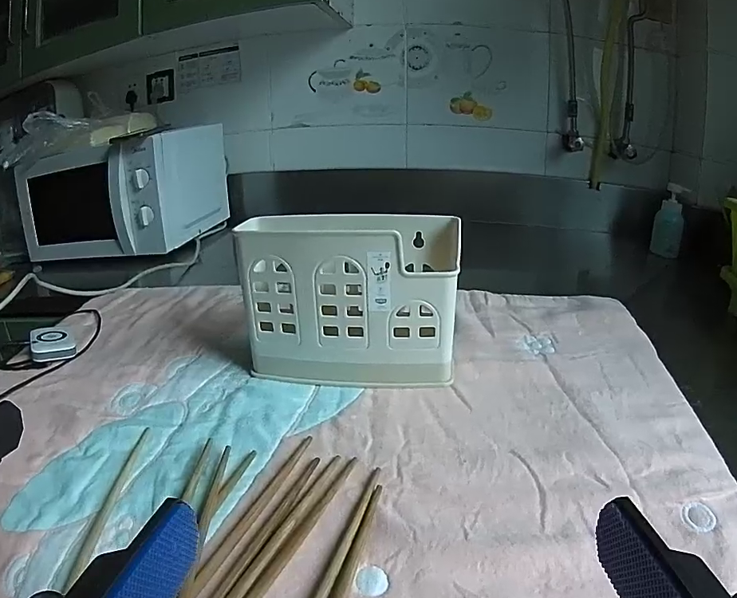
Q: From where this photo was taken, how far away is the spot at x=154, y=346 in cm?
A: Approximately 53.6 centimeters
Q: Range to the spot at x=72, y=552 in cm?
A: Approximately 25.6 centimeters
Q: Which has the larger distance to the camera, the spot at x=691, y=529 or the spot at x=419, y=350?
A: The spot at x=419, y=350
